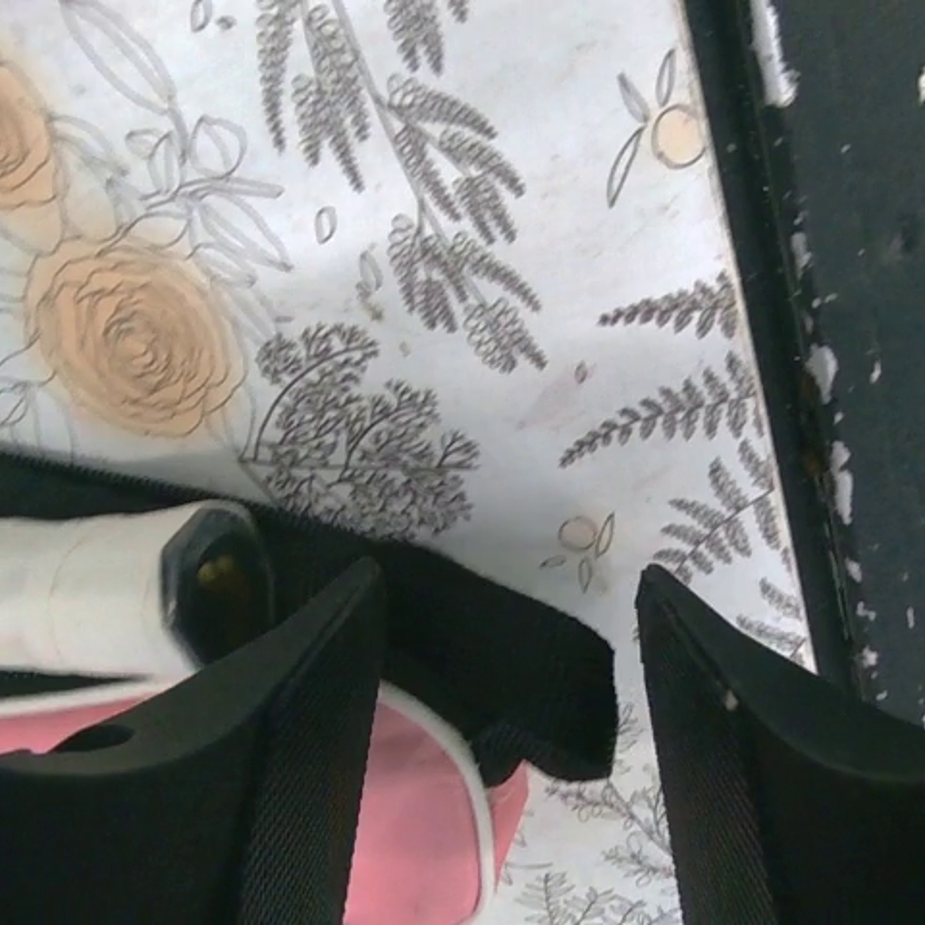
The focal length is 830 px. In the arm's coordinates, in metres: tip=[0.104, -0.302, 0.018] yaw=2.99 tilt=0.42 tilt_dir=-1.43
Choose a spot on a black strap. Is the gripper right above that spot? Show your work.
Black strap: at (496, 656)
Going straight down, the gripper lands at: (524, 535)
Gap right in the picture ≈ -0.003 m
Gap up in the picture ≈ -0.020 m
Picture right, in the arm's axes = (cos(yaw), sin(yaw)) = (cos(2.99), sin(2.99)) = (-0.989, 0.151)
Picture up, in the arm's axes = (-sin(yaw), cos(yaw)) = (-0.151, -0.989)
Move = gap right × picture right + gap up × picture up = -0.003 × (-0.989, 0.151) + (-0.020) × (-0.151, -0.989) = (0.006, 0.019) m
Goal = tip + move = (0.104, -0.302) + (0.006, 0.019) = (0.110, -0.283) m
Distance to move = √(0.006² + 0.019²) = 0.01992 m
Lined up (within 0.02 m)? 0.01992 < 0.02, so yes
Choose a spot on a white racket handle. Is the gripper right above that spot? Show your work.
White racket handle: at (20, 596)
Going straight down, the gripper lands at: (524, 535)
Gap right in the picture ≈ -0.077 m
Gap up in the picture ≈ 0.005 m, ignoring height (the point only appears below the landing spot because of the viewpoint)
Picture right, in the arm's axes = (cos(yaw), sin(yaw)) = (cos(2.99), sin(2.99)) = (-0.989, 0.151)
Picture up, in the arm's axes = (-sin(yaw), cos(yaw)) = (-0.151, -0.989)
Move = gap right × picture right + gap up × picture up = -0.077 × (-0.989, 0.151) + 0.005 × (-0.151, -0.989) = (0.075, -0.017) m
Goal = tip + move = (0.104, -0.302) + (0.075, -0.017) = (0.179, -0.319) m
Distance to move = √(0.075² + (-0.017)²) = 0.077 m
Lined up (within 0.02 m)? 0.077 ≥ 0.02, so no
